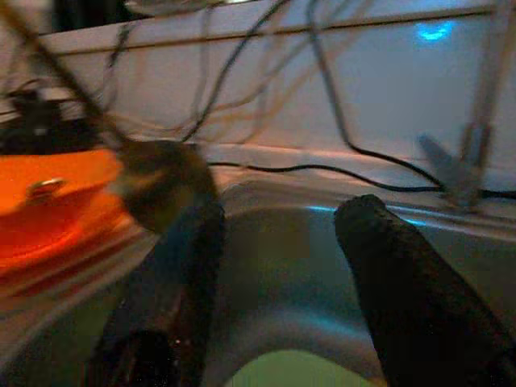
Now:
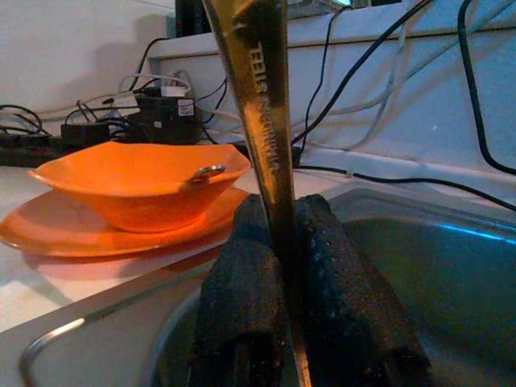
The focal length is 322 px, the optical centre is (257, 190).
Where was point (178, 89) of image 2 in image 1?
[62, 91]
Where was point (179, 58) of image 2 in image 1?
[59, 56]
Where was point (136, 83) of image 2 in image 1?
[9, 85]
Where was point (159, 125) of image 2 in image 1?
[40, 132]
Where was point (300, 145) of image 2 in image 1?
[194, 142]
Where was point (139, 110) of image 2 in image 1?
[18, 115]
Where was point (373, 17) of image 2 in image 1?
[242, 14]
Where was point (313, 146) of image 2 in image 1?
[209, 142]
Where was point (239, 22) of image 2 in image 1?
moved
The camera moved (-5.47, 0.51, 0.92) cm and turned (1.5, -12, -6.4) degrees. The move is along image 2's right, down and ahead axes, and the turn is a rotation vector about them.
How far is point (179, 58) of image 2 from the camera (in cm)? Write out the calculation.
In image 1: (59, 56)
Lens distortion: small
With the camera's turn undone = (59, 56) rotated by (-1.5, 12, 6.4) degrees = (157, 62)
Disparity in x = 157 - 179 = -22 px
Pixels from centre = 157 - 257 = -100 px
Depth = (focal length * move right - pixels from centre * move ahead) / disparity = (322 * (-5.47) - (-100) * 0.92) / (-22) = (-1761.34 - (-92)) / (-22) = -1669.34 / (-22) = 75.9 cm
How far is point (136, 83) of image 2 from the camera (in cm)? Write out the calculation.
In image 1: (9, 85)
Lens distortion: small
With the camera's turn undone = (9, 85) rotated by (-1.5, 12, 6.4) degrees = (115, 86)
Disparity in x = 115 - 136 = -21 px
Pixels from centre = 115 - 257 = -142 px
Depth = (focal length * move right - pixels from centre * move ahead) / disparity = (322 * (-5.47) - (-142) * 0.92) / (-21) = (-1761.34 - (-130.64)) / (-21) = -1630.7 / (-21) = 77.7 cm
